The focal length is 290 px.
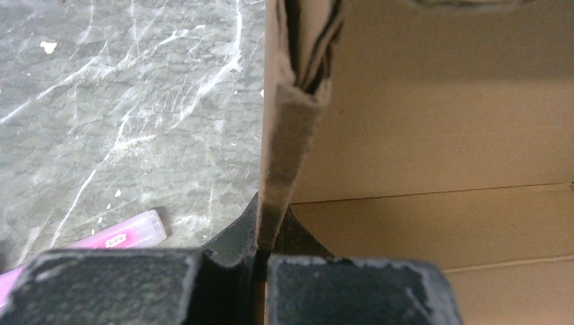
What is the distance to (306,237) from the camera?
8.9 cm

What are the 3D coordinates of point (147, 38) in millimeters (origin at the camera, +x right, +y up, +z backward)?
(-117, 106, -243)

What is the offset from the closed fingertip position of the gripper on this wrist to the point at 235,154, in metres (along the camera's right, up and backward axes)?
(-0.033, 0.025, -0.074)

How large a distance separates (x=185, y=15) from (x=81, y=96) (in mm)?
109

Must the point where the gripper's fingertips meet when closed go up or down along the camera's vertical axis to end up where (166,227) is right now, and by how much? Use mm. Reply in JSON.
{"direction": "down", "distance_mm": 26}

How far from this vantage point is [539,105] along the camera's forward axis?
14.8 centimetres

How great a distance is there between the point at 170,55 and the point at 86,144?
9.5 centimetres

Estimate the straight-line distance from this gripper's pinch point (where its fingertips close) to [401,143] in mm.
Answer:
80

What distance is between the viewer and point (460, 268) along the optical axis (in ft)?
0.695

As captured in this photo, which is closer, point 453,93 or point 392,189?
point 453,93

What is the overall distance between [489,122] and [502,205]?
11.1 centimetres

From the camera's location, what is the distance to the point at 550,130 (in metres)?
0.169

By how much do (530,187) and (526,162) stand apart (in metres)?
0.055

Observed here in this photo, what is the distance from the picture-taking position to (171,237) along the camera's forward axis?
0.201m

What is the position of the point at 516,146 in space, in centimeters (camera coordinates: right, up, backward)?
(14.5, 1.1, -18.2)

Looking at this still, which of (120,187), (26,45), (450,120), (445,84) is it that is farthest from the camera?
(26,45)

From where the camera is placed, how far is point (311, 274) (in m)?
0.033

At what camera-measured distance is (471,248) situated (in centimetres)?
21.7

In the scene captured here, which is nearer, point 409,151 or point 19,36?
point 409,151

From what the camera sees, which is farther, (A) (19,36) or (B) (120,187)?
(A) (19,36)

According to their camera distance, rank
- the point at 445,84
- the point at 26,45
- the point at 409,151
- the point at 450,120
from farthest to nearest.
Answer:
the point at 26,45 → the point at 409,151 → the point at 450,120 → the point at 445,84

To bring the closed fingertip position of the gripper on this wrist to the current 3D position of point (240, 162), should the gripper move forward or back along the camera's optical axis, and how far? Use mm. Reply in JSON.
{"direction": "forward", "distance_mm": 72}

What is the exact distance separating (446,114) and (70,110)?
255mm

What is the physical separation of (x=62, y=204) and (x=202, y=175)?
0.096m

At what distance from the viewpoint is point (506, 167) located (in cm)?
20.6

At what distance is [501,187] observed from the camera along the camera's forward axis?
23.5 centimetres

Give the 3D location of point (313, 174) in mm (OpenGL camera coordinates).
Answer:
(17, -6, -184)
